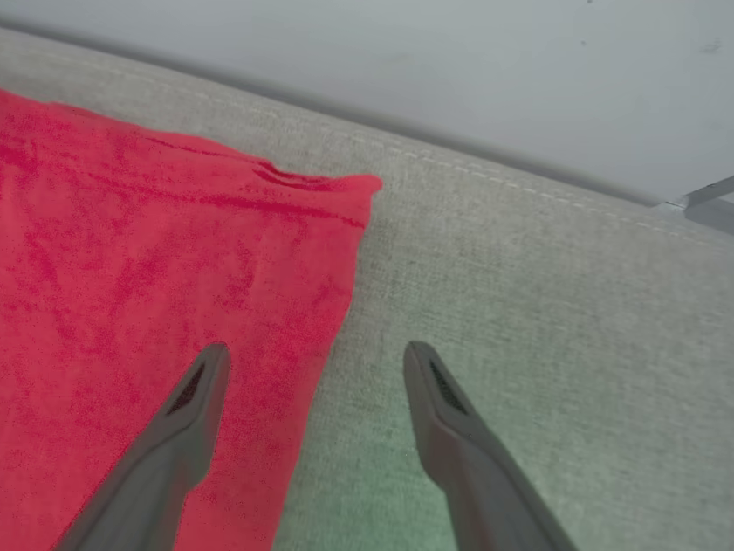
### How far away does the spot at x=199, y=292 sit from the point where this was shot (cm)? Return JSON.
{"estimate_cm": 17.0}

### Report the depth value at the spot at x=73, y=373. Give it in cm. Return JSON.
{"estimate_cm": 14.9}

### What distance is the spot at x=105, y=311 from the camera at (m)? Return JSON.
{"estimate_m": 0.160}

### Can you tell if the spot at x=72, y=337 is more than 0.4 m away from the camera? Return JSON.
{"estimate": false}

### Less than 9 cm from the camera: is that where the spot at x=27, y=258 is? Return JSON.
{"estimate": false}

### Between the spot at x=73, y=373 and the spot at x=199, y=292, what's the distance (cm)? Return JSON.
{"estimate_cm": 5.6}

